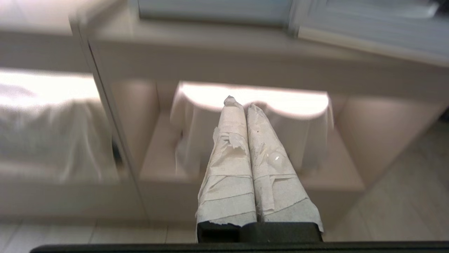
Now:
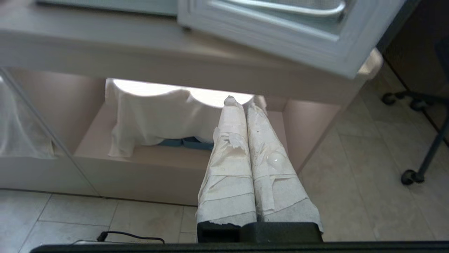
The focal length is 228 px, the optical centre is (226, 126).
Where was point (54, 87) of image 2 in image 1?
[132, 104]
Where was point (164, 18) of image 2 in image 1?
[271, 28]
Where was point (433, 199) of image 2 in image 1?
out of view
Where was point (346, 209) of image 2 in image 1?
[402, 224]
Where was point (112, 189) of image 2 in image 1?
[166, 213]
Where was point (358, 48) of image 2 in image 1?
out of view
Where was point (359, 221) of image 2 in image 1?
[419, 236]
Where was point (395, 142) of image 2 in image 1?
[433, 153]
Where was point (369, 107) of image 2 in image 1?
hidden
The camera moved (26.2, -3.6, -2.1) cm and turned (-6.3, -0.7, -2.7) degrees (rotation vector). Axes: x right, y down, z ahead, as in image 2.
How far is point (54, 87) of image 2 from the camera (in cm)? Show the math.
Match in image 1: (132, 104)
Lens distortion: small
With the camera's turn undone = (132, 104) rotated by (6.3, 0.7, 2.7) degrees = (135, 74)
Parallax in x = 135 − 54 = 81 px
Pixels from centre = 135 − 226 = -91 px
Depth = (focal length × move right − pixels from centre × move ahead) / parallax = (228 × 26.2 − (-91) × (-2.1)) / 81 = (5973.6 − 191.1) / 81 = 5782.5 / 81 = 71.4 cm
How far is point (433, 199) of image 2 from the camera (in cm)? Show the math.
Match in image 1: out of view, so can't triangulate
Estimated depth ≈ 135.2 cm
